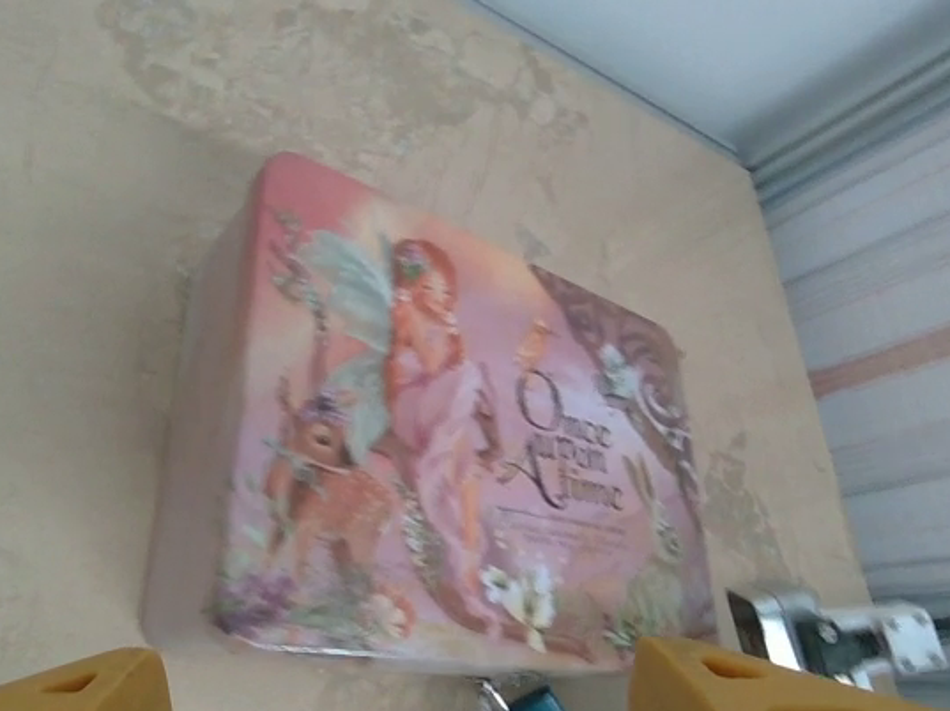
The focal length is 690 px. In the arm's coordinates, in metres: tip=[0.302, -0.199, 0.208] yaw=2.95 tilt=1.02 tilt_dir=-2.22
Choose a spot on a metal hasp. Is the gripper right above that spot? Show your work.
Metal hasp: at (851, 644)
Going straight down, the gripper lands at: (70, 697)
Offset right in the image ≈ 0.236 m
Offset up in the image ≈ 0.019 m
Image right, in the arm's axes = (cos(yaw), sin(yaw)) = (cos(2.95), sin(2.95)) = (-0.982, 0.190)
Image up, in the arm's axes = (-sin(yaw), cos(yaw)) = (-0.190, -0.982)
Move = offset right · image right + offset up · image up = 0.236 · (-0.982, 0.190) + 0.019 · (-0.190, -0.982) = (-0.235, 0.026) m
New position = tip + move = (0.302, -0.199) + (-0.235, 0.026) = (0.067, -0.173) m
Distance to move = √((-0.235)² + 0.026²) = 0.236 m
Lined up (within 0.02 m)? 0.236 ≥ 0.02, so no
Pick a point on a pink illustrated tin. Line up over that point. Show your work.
Pink illustrated tin: at (452, 432)
Going straight down, the gripper lands at: (70, 697)
Offset right in the image ≈ 0.102 m
Offset up in the image ≈ 0.094 m
Image right, in the arm's axes = (cos(yaw), sin(yaw)) = (cos(2.95), sin(2.95)) = (-0.982, 0.190)
Image up, in the arm's axes = (-sin(yaw), cos(yaw)) = (-0.190, -0.982)
Move = offset right · image right + offset up · image up = 0.102 · (-0.982, 0.190) + 0.094 · (-0.190, -0.982) = (-0.118, -0.073) m
New position = tip + move = (0.302, -0.199) + (-0.118, -0.073) = (0.184, -0.272) m
Distance to move = √((-0.118)² + (-0.073)²) = 0.139 m
Lined up to begin with (within 0.02 m)? 0.139 ≥ 0.02, so no
